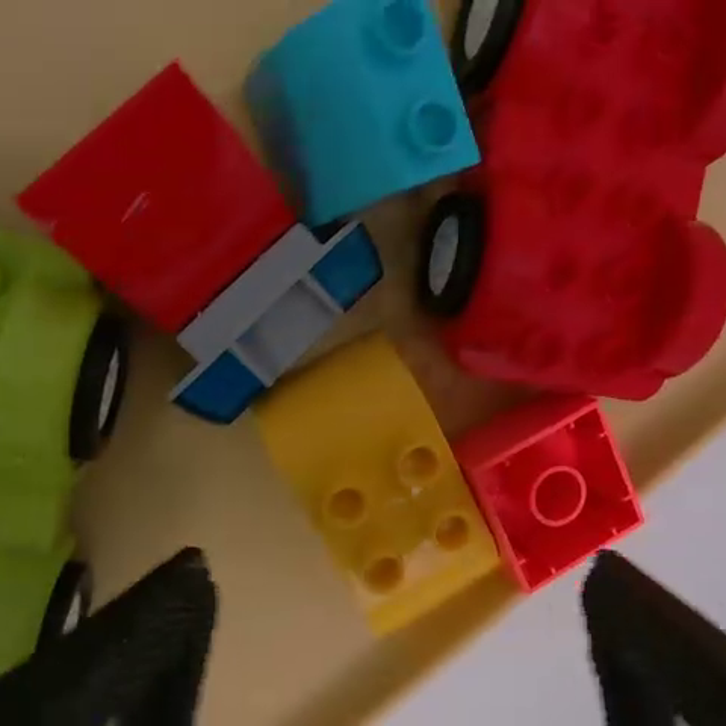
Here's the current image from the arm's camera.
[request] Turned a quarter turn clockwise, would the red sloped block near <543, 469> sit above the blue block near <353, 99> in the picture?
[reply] no
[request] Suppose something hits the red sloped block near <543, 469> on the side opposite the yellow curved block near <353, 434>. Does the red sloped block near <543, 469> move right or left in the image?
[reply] left
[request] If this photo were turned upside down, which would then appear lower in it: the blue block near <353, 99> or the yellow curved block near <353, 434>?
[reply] the blue block
